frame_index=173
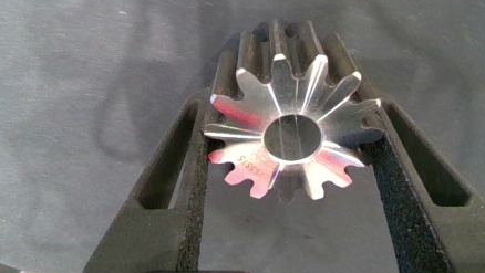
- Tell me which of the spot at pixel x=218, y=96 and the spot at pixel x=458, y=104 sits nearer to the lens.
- the spot at pixel x=218, y=96
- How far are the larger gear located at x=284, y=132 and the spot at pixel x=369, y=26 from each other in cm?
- about 5.1 centimetres
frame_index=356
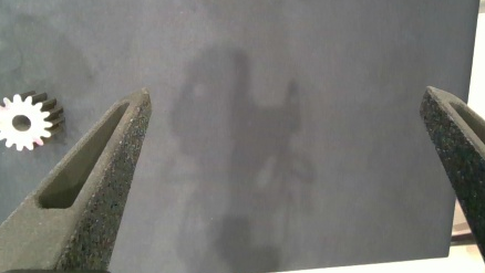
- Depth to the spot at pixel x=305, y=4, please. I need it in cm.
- about 34.4 centimetres
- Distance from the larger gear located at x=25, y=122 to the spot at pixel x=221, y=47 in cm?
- about 19.0 centimetres
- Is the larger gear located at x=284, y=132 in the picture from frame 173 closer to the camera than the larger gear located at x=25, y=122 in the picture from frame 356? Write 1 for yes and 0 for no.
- 1
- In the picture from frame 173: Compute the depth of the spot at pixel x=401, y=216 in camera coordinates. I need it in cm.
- about 8.6 centimetres
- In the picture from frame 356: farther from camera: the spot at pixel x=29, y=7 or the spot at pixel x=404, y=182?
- the spot at pixel x=404, y=182
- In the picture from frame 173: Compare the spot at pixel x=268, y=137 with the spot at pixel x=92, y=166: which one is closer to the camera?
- the spot at pixel x=268, y=137
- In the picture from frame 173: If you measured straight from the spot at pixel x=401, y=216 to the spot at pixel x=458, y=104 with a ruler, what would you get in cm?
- about 7.5 centimetres
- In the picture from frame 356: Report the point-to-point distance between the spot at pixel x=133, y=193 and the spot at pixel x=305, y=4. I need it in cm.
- about 25.7 centimetres
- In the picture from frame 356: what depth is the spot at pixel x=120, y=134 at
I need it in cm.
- about 10.3 centimetres
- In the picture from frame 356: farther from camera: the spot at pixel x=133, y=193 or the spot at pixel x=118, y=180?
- the spot at pixel x=133, y=193
